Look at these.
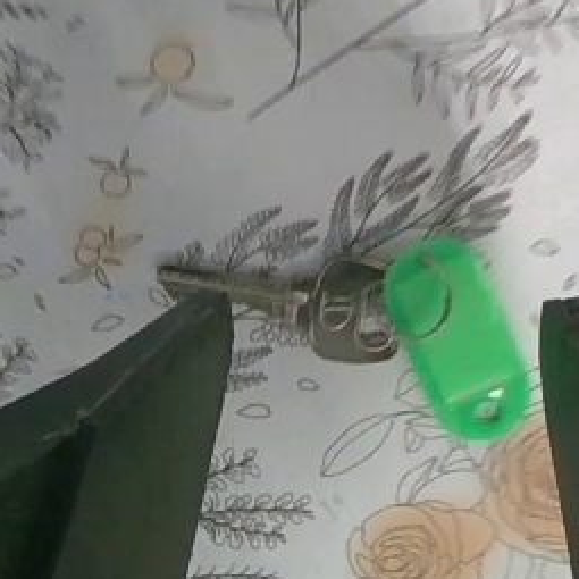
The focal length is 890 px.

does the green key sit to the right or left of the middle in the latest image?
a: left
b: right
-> b
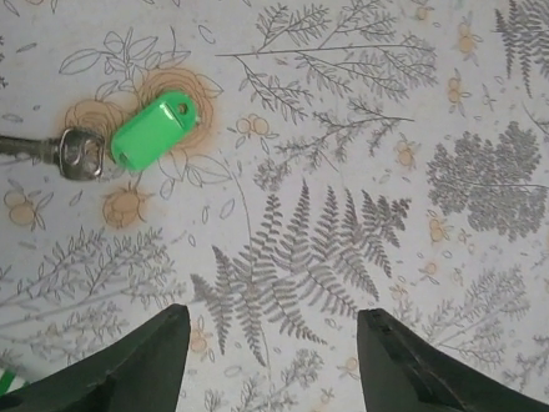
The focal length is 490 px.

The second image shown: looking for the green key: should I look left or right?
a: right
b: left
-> b
